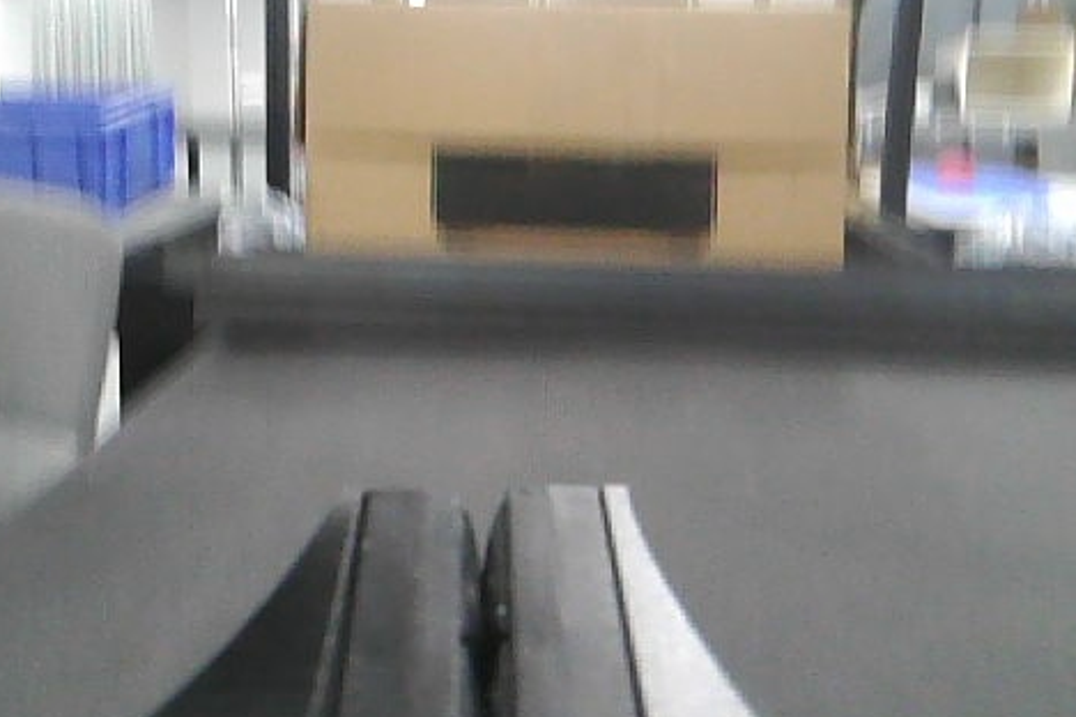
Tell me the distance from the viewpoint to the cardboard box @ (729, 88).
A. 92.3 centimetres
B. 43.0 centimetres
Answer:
A. 92.3 centimetres
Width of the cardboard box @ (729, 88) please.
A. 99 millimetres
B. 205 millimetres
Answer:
B. 205 millimetres
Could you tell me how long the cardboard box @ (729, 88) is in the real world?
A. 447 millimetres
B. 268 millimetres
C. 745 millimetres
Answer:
A. 447 millimetres
